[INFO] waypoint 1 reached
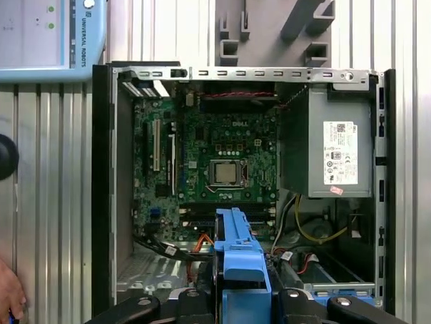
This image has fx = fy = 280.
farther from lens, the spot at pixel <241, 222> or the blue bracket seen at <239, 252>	The spot at pixel <241, 222>
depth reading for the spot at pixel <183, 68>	32.8 cm
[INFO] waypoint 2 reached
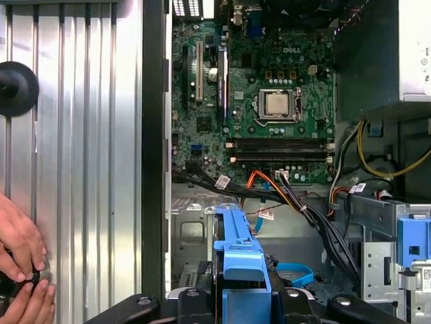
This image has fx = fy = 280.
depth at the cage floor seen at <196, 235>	43.3 cm
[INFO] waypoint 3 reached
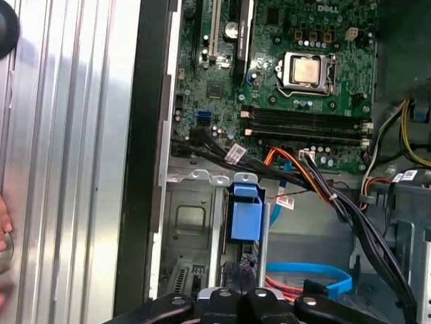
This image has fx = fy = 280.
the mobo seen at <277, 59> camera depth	34.9 cm
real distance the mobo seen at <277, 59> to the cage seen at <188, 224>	23.5 cm
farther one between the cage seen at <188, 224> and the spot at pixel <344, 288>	The cage seen at <188, 224>
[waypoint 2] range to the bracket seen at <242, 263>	13.0 cm
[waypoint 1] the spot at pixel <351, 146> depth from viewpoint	34.5 cm
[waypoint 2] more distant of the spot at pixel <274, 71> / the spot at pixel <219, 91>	The spot at pixel <274, 71>
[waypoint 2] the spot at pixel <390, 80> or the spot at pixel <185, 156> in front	The spot at pixel <390, 80>
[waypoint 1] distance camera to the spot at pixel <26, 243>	49.6 cm
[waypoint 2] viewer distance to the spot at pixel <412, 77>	28.3 cm
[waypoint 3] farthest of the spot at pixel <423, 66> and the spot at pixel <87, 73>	The spot at pixel <87, 73>
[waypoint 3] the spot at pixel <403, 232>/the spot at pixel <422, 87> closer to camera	The spot at pixel <422, 87>
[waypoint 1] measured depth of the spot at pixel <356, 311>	10.5 cm
